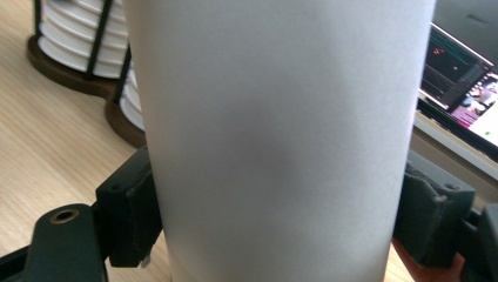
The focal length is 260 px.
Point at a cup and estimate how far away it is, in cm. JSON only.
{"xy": [275, 141], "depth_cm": 4.8}
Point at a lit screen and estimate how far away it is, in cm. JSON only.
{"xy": [464, 75], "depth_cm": 157.6}
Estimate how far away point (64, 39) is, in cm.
22.1
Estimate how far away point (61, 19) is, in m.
0.213
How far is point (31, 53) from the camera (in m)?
0.228
